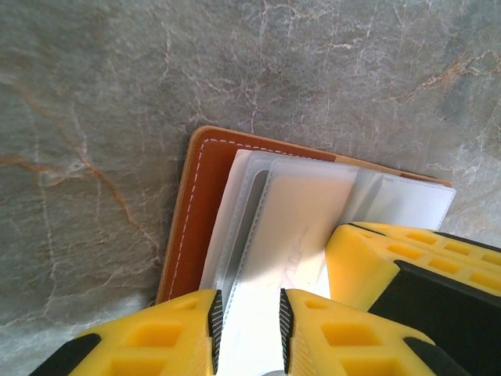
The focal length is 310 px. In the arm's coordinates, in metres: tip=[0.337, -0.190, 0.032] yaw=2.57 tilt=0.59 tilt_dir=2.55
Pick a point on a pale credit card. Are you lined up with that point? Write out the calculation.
Pale credit card: pixel (301, 212)
Where the gripper would land: (228, 277)
Gap right in the picture ≈ 0.033 m
Gap up in the picture ≈ 0.014 m
Picture right, in the arm's axes = (cos(yaw), sin(yaw)) = (cos(2.57), sin(2.57)) = (-0.841, 0.541)
Picture up, in the arm's axes = (-sin(yaw), cos(yaw)) = (-0.541, -0.841)
Move = gap right × picture right + gap up × picture up = 0.033 × (-0.841, 0.541) + 0.014 × (-0.541, -0.841) = (-0.035, 0.006) m
Target = tip + move = (0.337, -0.190) + (-0.035, 0.006) = (0.302, -0.184) m
Distance to move = √((-0.035)² + 0.006²) = 0.036 m
Lined up (within 0.02 m)? 0.036 ≥ 0.02, so no
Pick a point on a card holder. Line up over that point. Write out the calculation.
Card holder: pixel (200, 212)
Where the gripper would land: (228, 277)
Gap right in the picture ≈ -0.006 m
Gap up in the picture ≈ 0.025 m
Picture right, in the arm's axes = (cos(yaw), sin(yaw)) = (cos(2.57), sin(2.57)) = (-0.841, 0.541)
Picture up, in the arm's axes = (-sin(yaw), cos(yaw)) = (-0.541, -0.841)
Move = gap right × picture right + gap up × picture up = -0.006 × (-0.841, 0.541) + 0.025 × (-0.541, -0.841) = (-0.008, -0.024) m
Target = tip + move = (0.337, -0.190) + (-0.008, -0.024) = (0.329, -0.214) m
Distance to move = √((-0.008)² + (-0.024)²) = 0.025 m
Lined up before moving (within 0.02 m)? 0.025 ≥ 0.02, so no
